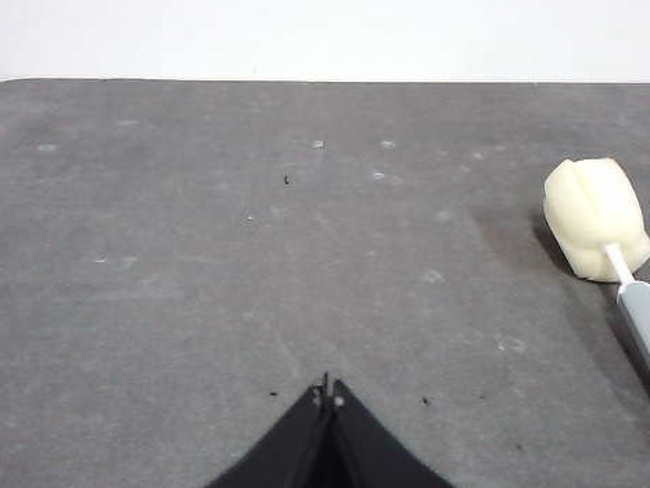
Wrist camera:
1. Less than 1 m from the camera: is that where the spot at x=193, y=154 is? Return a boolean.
true
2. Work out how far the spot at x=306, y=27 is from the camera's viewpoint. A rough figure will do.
Seen from the camera, the spot at x=306, y=27 lies at a depth of 0.70 m.
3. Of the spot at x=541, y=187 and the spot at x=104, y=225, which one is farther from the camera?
Checking the spot at x=104, y=225 against the spot at x=541, y=187, the farther from the camera turns out to be the spot at x=541, y=187.
